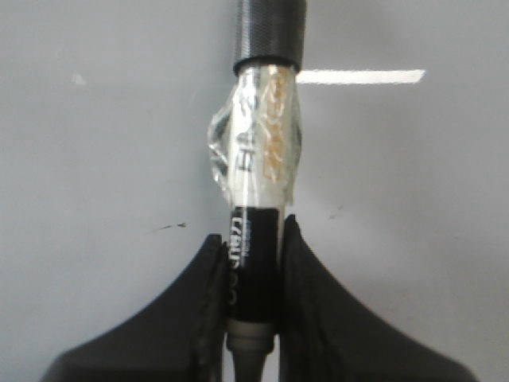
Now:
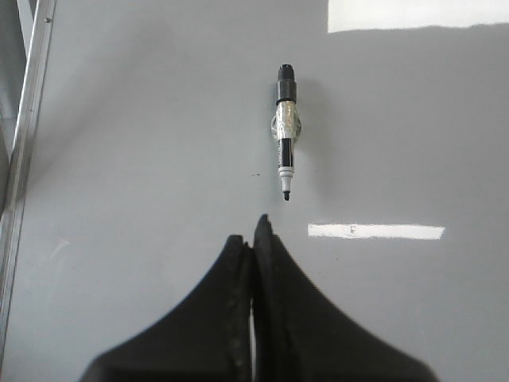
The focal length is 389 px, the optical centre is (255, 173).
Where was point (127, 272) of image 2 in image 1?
out of view
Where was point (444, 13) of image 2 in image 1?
out of view
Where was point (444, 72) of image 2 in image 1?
out of view
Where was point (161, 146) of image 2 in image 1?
out of view
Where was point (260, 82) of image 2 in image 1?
out of view
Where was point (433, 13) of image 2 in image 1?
out of view
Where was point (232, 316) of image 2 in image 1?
on the gripper
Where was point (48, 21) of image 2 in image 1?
out of view
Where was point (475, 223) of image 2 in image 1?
out of view
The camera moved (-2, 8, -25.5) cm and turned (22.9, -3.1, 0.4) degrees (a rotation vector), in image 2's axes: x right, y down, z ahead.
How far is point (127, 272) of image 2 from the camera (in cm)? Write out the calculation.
Match in image 1: out of view, so can't triangulate
Depth by eye: about 37.1 cm
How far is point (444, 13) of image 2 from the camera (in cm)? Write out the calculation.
Match in image 1: out of view, so can't triangulate
Depth by eye: about 41.3 cm
